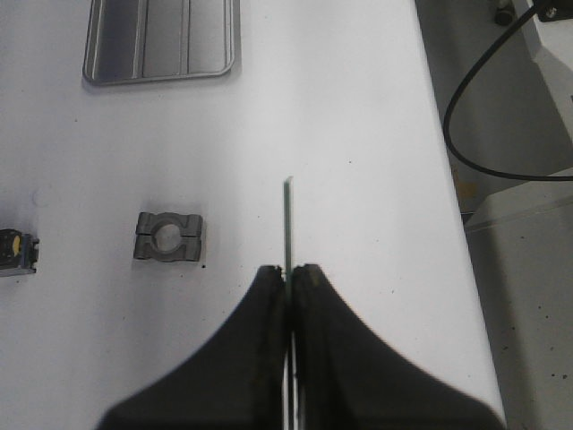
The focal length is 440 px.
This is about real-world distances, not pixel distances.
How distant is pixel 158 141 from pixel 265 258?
5.84 inches

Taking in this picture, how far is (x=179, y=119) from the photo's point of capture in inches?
16.04

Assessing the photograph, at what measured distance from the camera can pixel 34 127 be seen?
415 millimetres

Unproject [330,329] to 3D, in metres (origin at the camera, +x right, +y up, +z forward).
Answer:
(0.008, -0.025, 0.083)

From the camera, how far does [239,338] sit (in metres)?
0.081

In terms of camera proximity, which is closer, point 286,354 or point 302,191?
point 286,354

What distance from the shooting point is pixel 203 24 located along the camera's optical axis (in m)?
0.440

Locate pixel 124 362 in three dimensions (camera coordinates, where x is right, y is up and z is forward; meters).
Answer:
(-0.124, -0.127, 0.337)

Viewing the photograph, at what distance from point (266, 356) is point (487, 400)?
0.298 meters

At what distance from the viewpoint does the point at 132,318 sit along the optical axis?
34.8cm

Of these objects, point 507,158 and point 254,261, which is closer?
point 254,261

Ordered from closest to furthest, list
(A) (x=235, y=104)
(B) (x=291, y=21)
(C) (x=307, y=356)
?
(C) (x=307, y=356), (A) (x=235, y=104), (B) (x=291, y=21)

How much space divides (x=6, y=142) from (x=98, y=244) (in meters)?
0.142

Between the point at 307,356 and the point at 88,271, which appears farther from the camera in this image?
the point at 88,271

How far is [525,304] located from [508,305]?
0.023m

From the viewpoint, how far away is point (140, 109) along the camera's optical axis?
0.414 m

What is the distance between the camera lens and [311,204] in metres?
0.370

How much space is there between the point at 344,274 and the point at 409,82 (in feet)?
0.609

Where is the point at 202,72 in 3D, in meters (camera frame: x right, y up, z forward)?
(-0.081, 0.117, 0.420)

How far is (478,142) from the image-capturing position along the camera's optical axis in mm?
1175

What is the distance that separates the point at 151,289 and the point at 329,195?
164mm

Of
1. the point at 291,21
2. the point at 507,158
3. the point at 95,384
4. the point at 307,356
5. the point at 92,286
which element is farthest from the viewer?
the point at 507,158

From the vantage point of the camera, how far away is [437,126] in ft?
1.265
